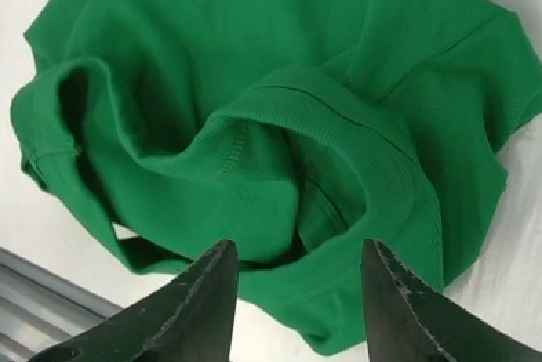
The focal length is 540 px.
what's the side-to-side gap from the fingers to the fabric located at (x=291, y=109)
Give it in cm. 0.4 to the left
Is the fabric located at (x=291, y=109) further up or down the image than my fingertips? up
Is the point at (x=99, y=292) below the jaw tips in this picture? yes
